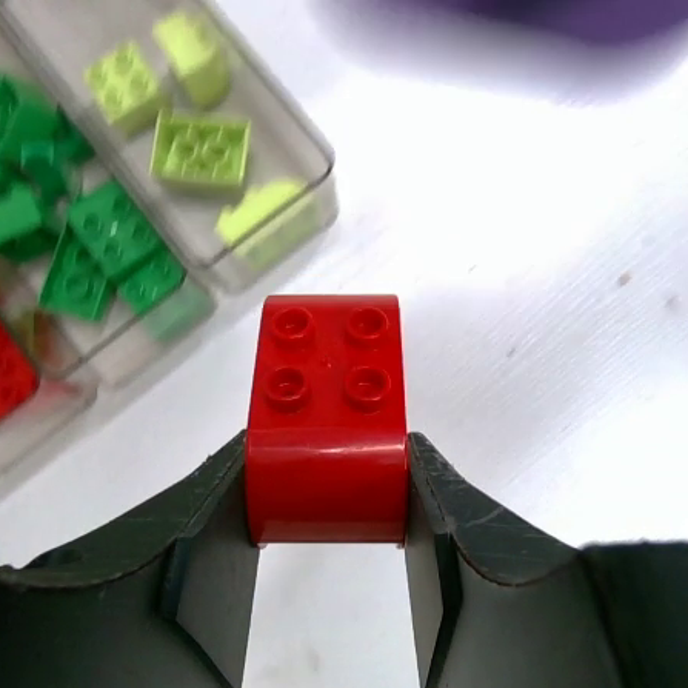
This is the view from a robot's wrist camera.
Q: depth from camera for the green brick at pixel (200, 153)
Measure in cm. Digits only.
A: 30.5
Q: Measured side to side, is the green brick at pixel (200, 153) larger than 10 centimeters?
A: no
